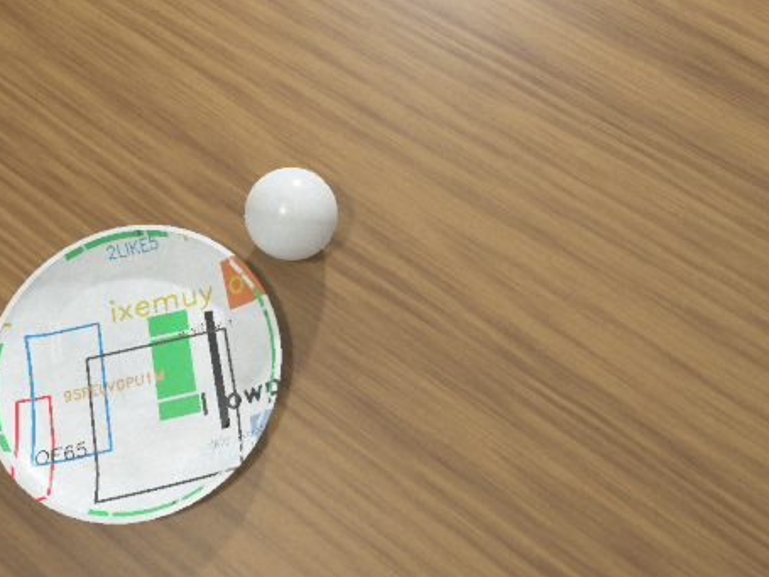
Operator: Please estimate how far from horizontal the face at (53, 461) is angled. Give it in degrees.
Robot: 27 deg.
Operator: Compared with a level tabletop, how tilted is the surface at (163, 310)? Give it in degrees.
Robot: 0 deg.
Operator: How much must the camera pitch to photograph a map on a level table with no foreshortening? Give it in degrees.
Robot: 17 deg.
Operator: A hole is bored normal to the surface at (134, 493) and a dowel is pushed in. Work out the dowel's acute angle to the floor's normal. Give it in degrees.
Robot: 29 deg.
